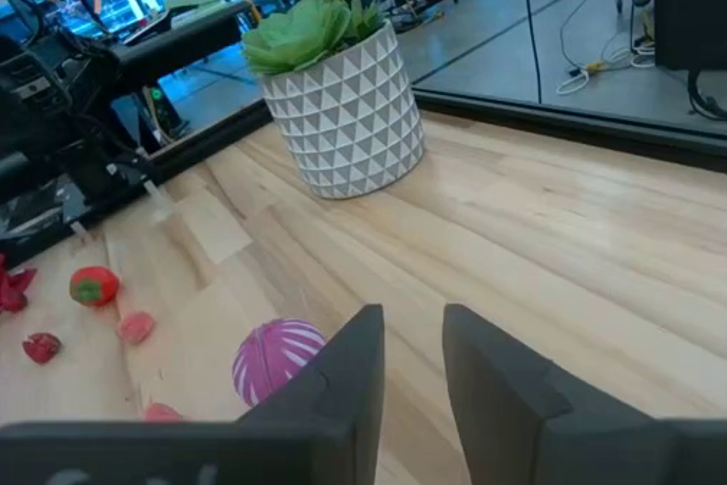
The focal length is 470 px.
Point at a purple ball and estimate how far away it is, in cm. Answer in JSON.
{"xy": [284, 343], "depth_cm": 25.6}
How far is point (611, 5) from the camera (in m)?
3.023
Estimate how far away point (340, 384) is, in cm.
6.7
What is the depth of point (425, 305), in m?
0.297
